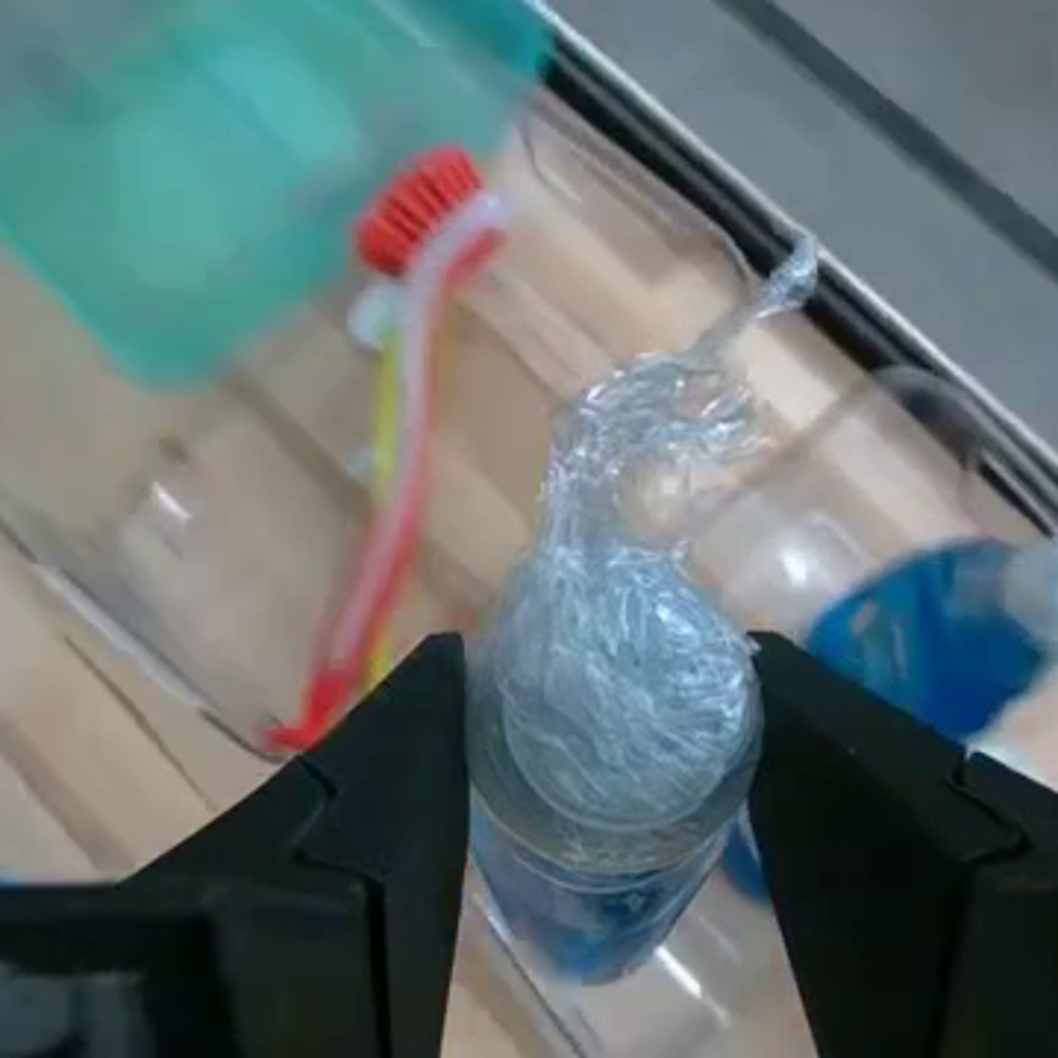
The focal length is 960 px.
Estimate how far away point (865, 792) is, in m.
0.076
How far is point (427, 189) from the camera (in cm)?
41.3
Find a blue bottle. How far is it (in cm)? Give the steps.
Position in the image: (956, 630)
Edges: (939, 547), (1039, 678)
Apparent size = sqrt((1039 - 939)^2 + (678 - 547)^2) = 165 px
Real size: about 5.4 cm
Depth = focal length * real size / apparent size = 960 * 5.4 / 165 = 31.4 cm
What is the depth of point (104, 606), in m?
0.390
